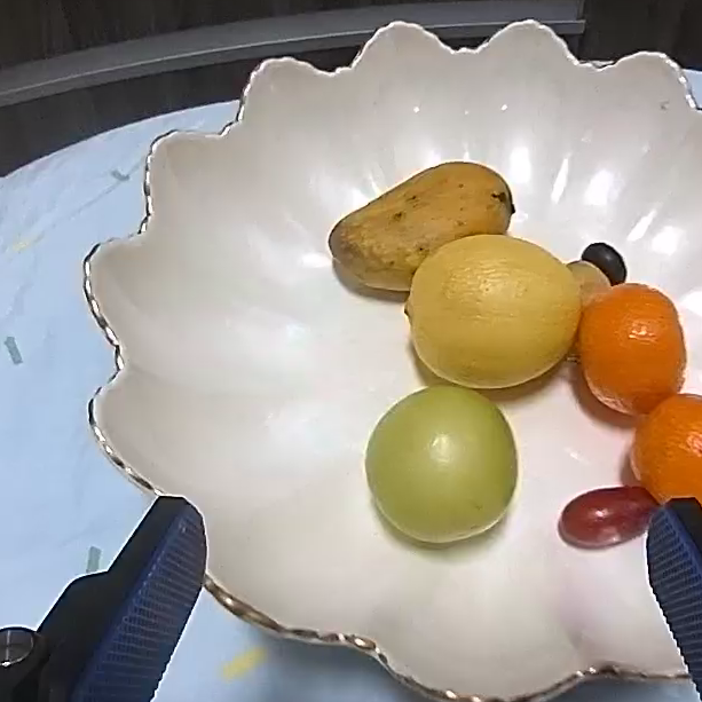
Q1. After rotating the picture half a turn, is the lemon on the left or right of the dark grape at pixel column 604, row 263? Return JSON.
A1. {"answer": "right"}

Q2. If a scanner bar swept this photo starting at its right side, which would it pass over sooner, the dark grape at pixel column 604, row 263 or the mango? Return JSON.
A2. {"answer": "the dark grape"}

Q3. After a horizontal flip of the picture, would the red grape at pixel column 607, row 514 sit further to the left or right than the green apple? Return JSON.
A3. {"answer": "left"}

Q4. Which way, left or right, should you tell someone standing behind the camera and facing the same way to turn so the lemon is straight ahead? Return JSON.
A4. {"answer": "right"}

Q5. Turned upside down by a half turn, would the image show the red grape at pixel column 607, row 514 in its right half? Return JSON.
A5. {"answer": "no"}

